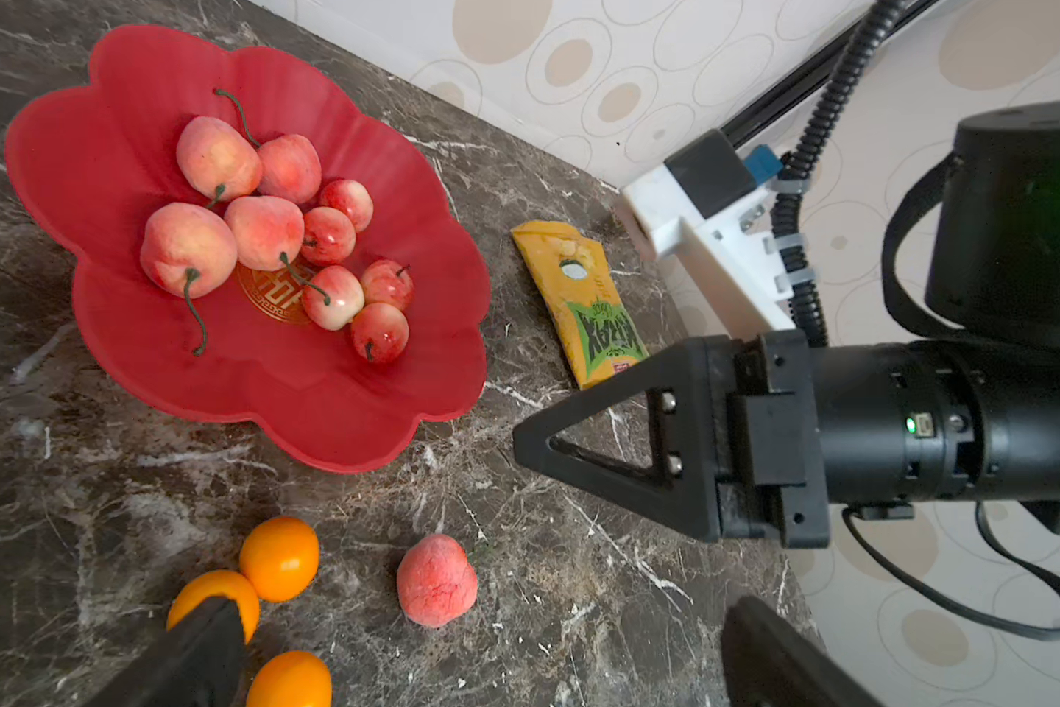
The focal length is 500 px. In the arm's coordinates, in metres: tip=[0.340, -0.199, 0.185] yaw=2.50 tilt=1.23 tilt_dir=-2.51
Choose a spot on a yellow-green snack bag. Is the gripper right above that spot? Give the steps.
Yellow-green snack bag: at (592, 314)
Going straight down, the gripper lands at: (206, 689)
Gap right in the picture: about 0.268 m
Gap up in the picture: about 0.314 m
Picture right, in the arm's axes = (cos(yaw), sin(yaw)) = (cos(2.50), sin(2.50)) = (-0.801, 0.598)
Picture up, in the arm's axes = (-sin(yaw), cos(yaw)) = (-0.598, -0.801)
Move = gap right * picture right + gap up * picture up = 0.268 * (-0.801, 0.598) + 0.314 * (-0.598, -0.801) = (-0.402, -0.091) m
Target = tip + move = (0.340, -0.199) + (-0.402, -0.091) = (-0.062, -0.290) m
Length of the move = sqrt((-0.402)^2 + (-0.091)^2) = 0.412 m
Lined up (within 0.02 m)? 0.412 >= 0.02, so no
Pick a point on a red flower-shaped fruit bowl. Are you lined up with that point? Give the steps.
Red flower-shaped fruit bowl: at (126, 130)
Going straight down, the gripper lands at: (206, 689)
Gap right in the picture: about -0.117 m
Gap up in the picture: about 0.210 m
Picture right, in the arm's axes = (cos(yaw), sin(yaw)) = (cos(2.50), sin(2.50)) = (-0.801, 0.598)
Picture up, in the arm's axes = (-sin(yaw), cos(yaw)) = (-0.598, -0.801)
Move = gap right * picture right + gap up * picture up = -0.117 * (-0.801, 0.598) + 0.210 * (-0.598, -0.801) = (-0.032, -0.238) m
Target = tip + move = (0.340, -0.199) + (-0.032, -0.238) = (0.308, -0.437) m
Length of the move = sqrt((-0.032)^2 + (-0.238)^2) = 0.240 m
Lined up (within 0.02 m)? 0.240 >= 0.02, so no
